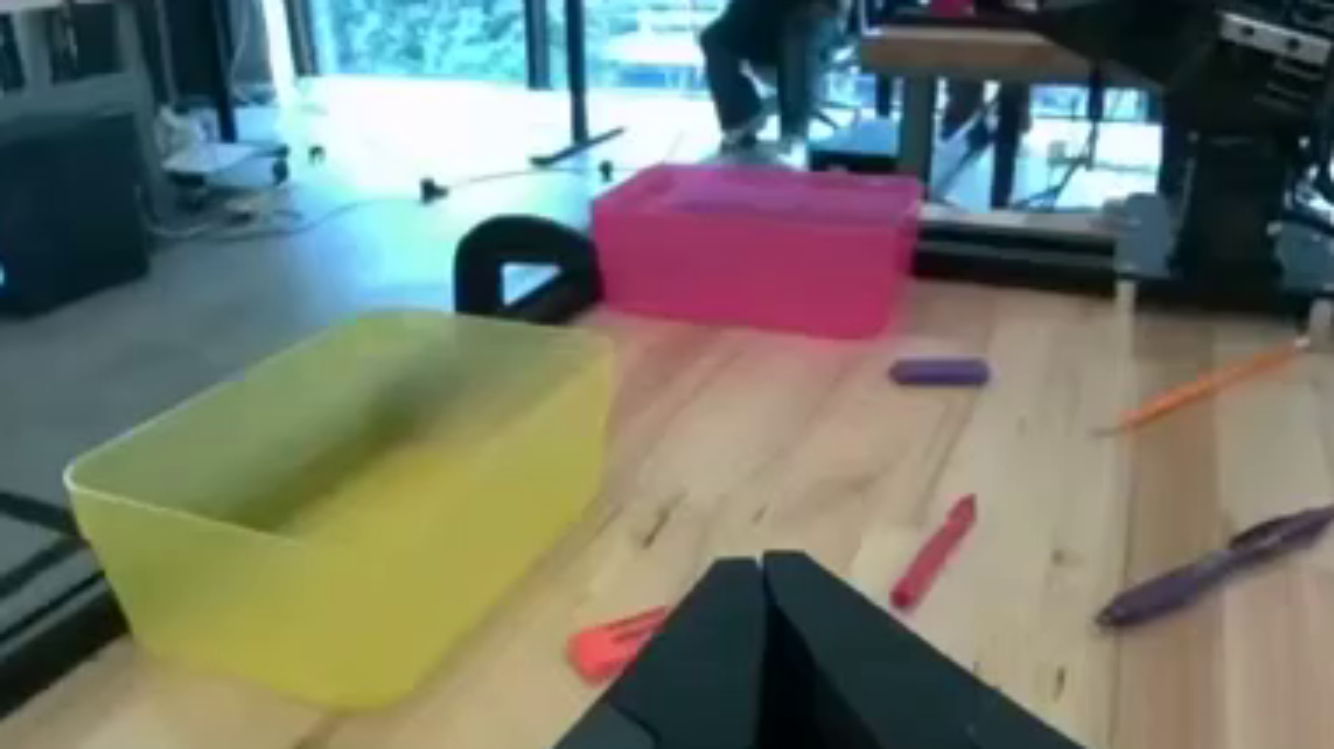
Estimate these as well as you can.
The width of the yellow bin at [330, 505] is nineteen centimetres.
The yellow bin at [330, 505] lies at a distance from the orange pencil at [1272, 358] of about forty-nine centimetres.
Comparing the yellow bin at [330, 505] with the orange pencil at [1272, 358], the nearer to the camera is the yellow bin.
